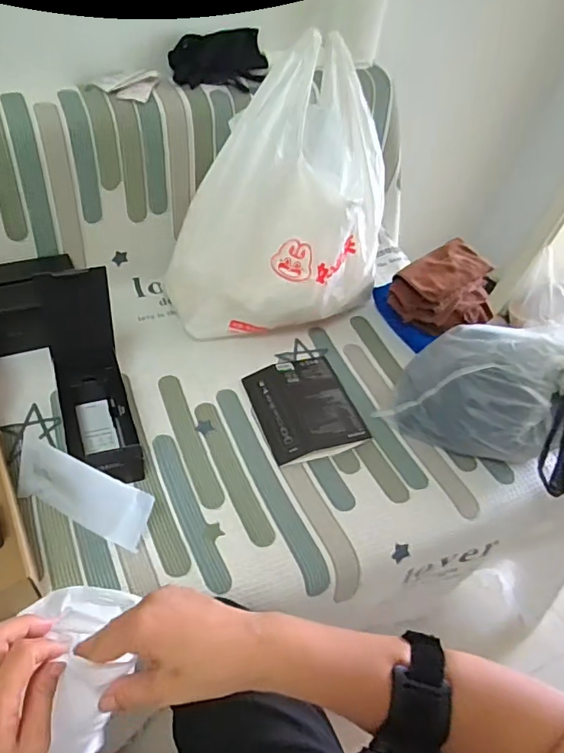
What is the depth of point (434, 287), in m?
0.915
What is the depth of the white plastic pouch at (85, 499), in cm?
69.2
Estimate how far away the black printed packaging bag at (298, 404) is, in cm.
85.6
